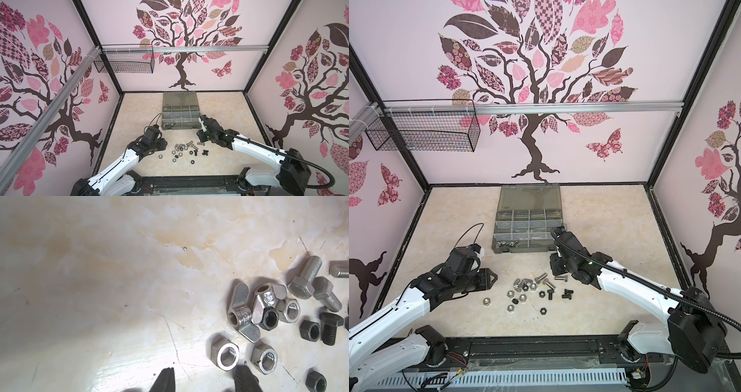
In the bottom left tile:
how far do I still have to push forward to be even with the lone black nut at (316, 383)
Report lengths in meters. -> 0.088 meters ahead.
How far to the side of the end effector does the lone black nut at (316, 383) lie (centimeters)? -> Roughly 13.3 centimeters right for the lone black nut at (316, 383).
